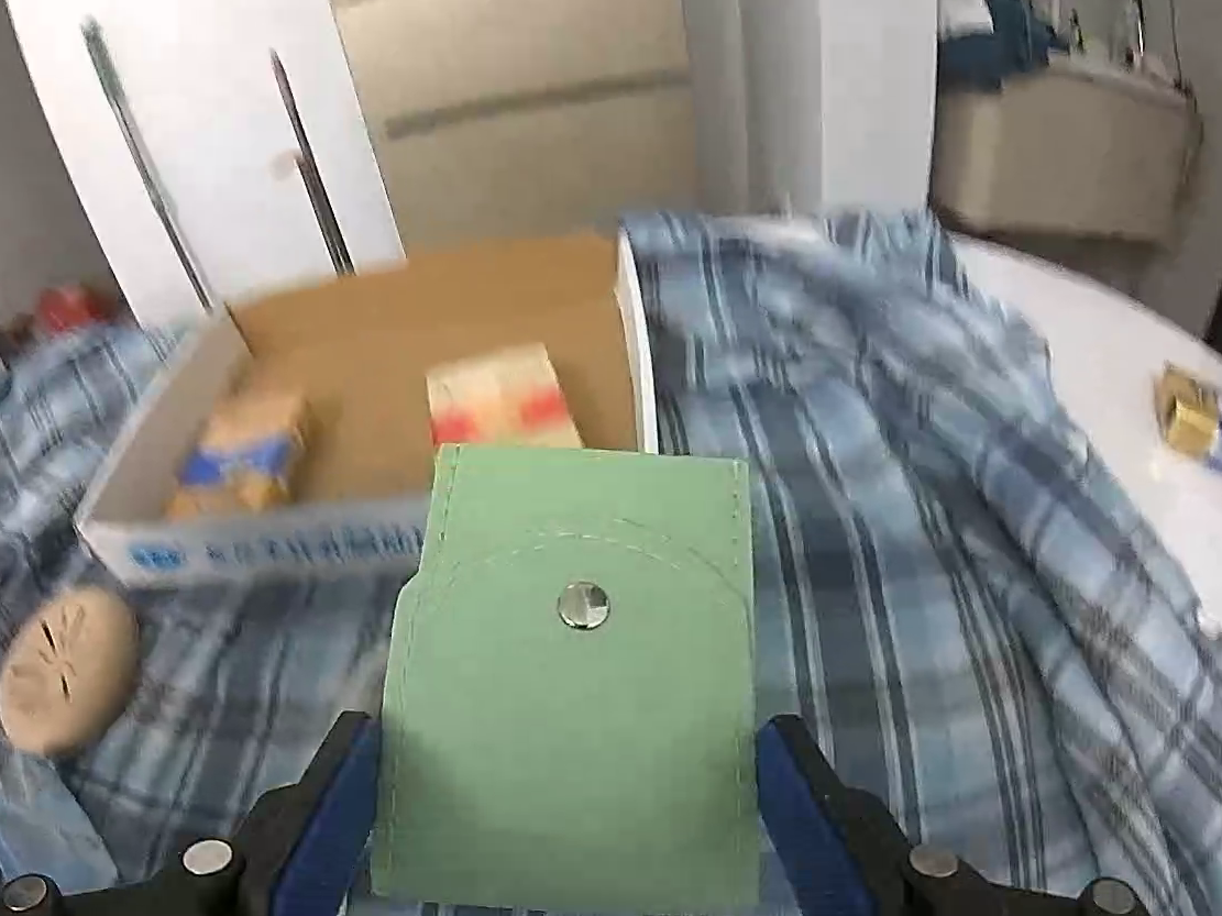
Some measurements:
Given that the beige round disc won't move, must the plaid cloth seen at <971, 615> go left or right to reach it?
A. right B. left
B
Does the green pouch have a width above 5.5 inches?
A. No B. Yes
A
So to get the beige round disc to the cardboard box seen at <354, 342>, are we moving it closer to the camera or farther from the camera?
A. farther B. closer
A
